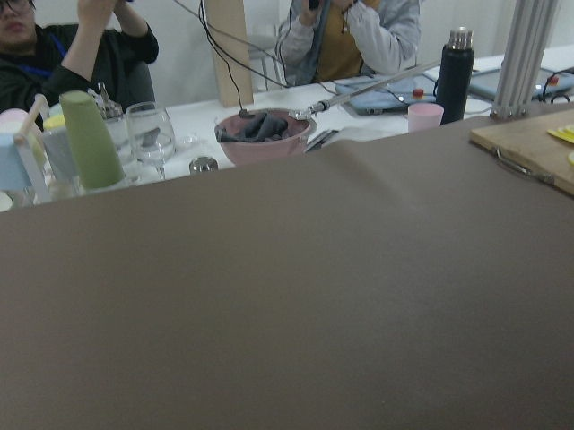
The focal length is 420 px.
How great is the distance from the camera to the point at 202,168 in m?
0.806

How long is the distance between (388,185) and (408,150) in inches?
4.88

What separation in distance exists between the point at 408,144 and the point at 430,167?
87 millimetres

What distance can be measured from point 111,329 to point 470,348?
0.341 m

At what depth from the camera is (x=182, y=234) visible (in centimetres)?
53.9

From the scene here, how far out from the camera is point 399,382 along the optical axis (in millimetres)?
349

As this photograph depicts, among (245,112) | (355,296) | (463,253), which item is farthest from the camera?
(245,112)

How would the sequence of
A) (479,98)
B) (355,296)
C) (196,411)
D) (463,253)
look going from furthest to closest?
(479,98), (463,253), (355,296), (196,411)

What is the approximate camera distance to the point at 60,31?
1279mm

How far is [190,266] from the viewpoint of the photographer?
0.487 meters

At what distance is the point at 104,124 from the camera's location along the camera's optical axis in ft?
2.173

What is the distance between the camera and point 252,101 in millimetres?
1259

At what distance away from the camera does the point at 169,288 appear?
45.9 cm

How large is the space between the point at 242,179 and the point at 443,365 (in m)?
0.400

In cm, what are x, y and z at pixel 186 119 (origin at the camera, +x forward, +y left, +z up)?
(116.5, 28.1, 27.4)

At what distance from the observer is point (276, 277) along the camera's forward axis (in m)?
0.463

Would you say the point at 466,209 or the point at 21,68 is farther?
the point at 21,68

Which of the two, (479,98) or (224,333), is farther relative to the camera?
(479,98)

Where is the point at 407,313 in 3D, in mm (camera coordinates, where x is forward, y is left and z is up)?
(410, -118, -95)

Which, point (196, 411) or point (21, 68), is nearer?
point (196, 411)

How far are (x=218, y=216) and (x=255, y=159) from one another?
9.30 inches

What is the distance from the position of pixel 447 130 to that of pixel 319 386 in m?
0.573

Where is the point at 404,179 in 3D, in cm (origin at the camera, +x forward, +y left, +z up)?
(62.2, -17.3, 5.6)
